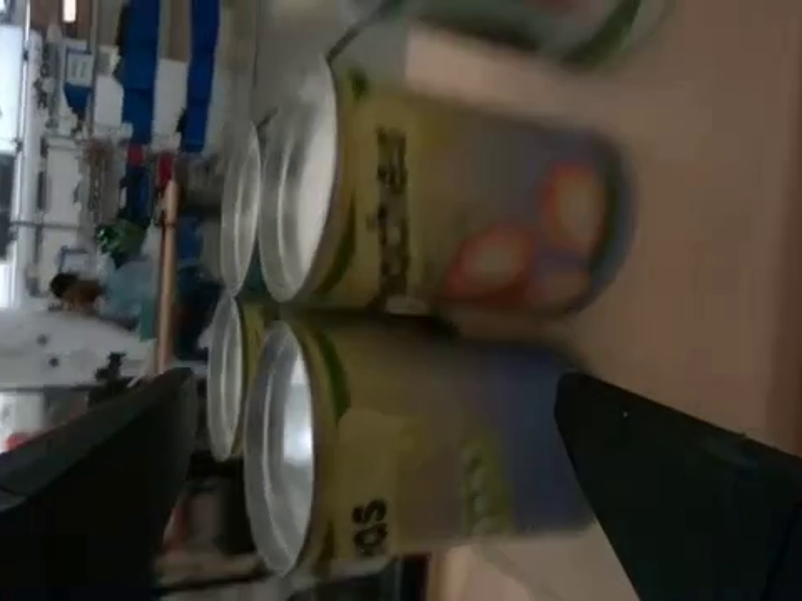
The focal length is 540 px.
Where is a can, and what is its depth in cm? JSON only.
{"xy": [443, 207], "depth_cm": 13.0}
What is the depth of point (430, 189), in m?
0.128
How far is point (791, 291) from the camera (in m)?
0.125
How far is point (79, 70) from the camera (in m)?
3.437
